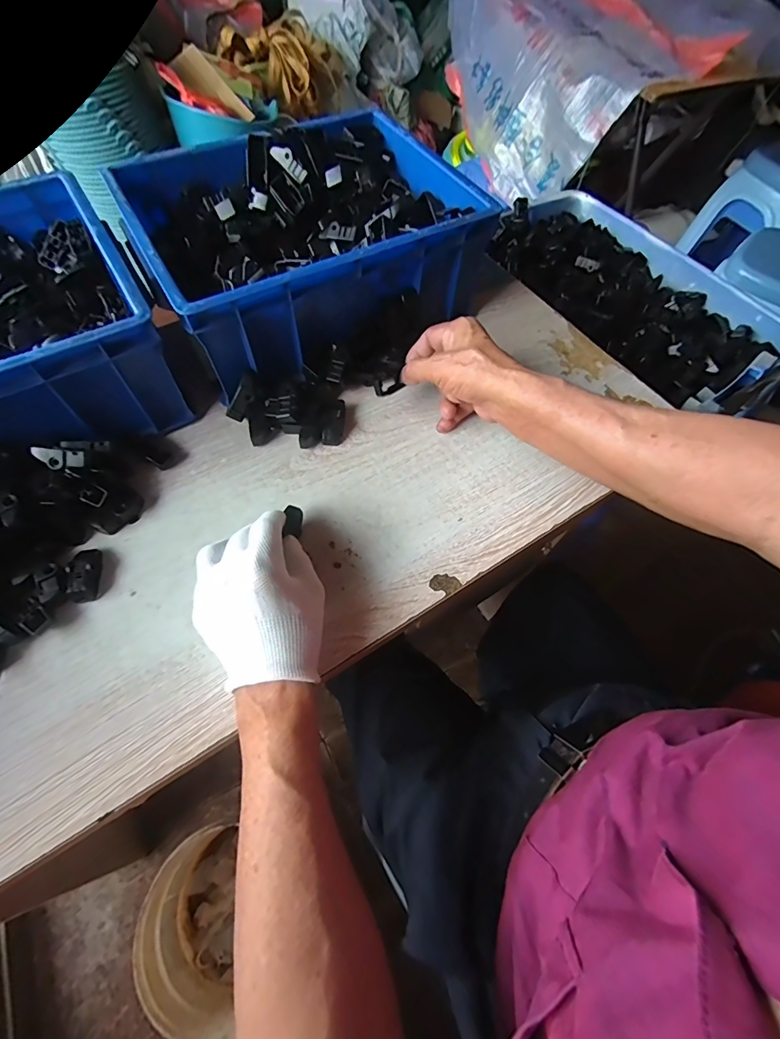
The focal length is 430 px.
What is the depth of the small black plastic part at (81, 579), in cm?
36.8
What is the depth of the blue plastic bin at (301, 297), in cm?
49.0
